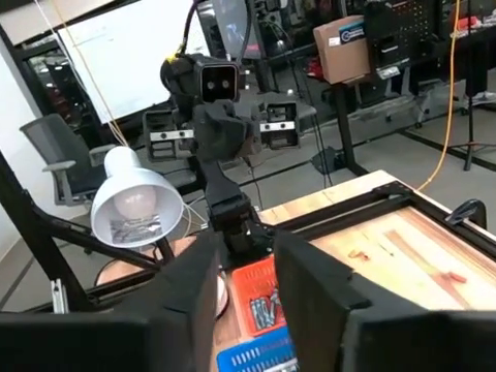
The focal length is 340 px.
In the camera image, if the gripper moves a little to the right, is it moving toward or away from the white lamp?
away from

After a horizontal flip (left swapped with right), which half of the image would the white lamp be in, left or right?
right

